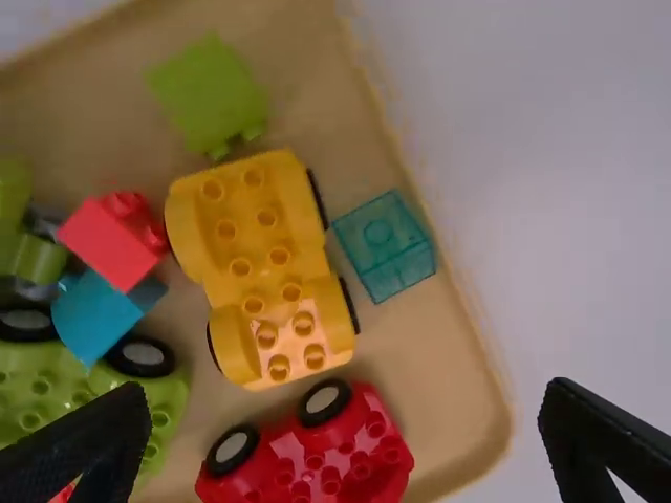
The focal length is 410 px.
- To withdraw sideways from the green brick near [211, 92], should the gripper move to the left or to the right?
= right
- Say right or left: which way should the blue brick near [100, 315] move to be centred horizontally in this photo?
= right
- The red brick near [110, 238] is fixed in place; which horizontal direction should the green brick near [211, 92] be shifted to reach it?
= left
- Which horizontal direction does the teal translucent brick near [387, 244] take toward the blue brick near [100, 315] in this image, right or left?
= left
- Advancing 30 millimeters: do the gripper fingertips stop short of the red brick near [110, 238]? Yes or no?
= yes
- To drag the teal translucent brick near [387, 244] across to the green brick near [211, 92], does it go up or down in the image?
= up
- After the gripper moves 160 millimeters in its pointing direction, are the fingertips short of the point level with the green brick near [211, 92]? Yes or no?
= no
- Quick one: down or up in the image to get the gripper clear of the red brick near [110, 238]?
= down
